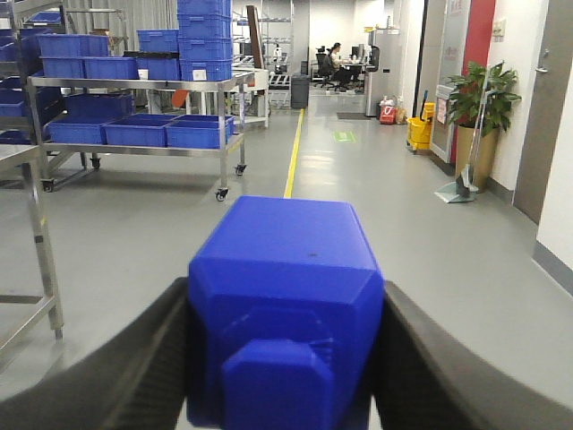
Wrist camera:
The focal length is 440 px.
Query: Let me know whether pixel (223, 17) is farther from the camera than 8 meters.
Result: No
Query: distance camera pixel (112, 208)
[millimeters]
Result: Somewhere near 3193 millimeters.
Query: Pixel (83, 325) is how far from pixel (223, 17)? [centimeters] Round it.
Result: About 241 centimeters.
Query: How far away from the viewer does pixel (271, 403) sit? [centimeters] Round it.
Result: 9 centimeters from the camera.
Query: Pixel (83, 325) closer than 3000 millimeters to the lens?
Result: Yes
